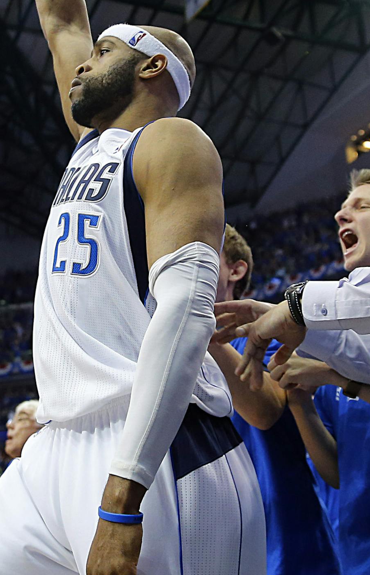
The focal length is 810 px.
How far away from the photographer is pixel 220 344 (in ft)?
7.32

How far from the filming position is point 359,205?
2.78 m

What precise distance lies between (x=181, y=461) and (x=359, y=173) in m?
1.73

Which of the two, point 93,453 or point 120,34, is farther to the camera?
point 120,34

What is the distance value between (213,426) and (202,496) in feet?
0.64

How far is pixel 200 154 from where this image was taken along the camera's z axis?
1.75 metres

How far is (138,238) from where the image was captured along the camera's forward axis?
1.79 m

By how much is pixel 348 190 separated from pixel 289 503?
120cm

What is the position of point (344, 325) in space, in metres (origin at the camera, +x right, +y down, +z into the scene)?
(0.34, 0.08, 1.73)

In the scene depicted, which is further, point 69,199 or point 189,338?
point 69,199

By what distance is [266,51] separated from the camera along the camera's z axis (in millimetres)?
16720

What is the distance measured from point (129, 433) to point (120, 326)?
324mm

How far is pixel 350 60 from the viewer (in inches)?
681

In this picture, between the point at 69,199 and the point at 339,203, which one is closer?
the point at 69,199

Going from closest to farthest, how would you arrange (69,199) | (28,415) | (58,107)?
(69,199), (28,415), (58,107)

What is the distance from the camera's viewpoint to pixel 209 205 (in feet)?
5.55

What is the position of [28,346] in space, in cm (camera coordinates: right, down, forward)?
(-403, 153, 2109)

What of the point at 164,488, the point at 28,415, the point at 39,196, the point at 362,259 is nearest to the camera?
the point at 164,488

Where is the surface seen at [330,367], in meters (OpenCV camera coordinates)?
(0.39, 0.21, 2.13)

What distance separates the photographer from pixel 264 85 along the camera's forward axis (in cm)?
1771

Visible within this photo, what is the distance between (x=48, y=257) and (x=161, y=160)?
361mm

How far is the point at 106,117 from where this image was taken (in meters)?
2.13

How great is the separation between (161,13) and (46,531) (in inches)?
570
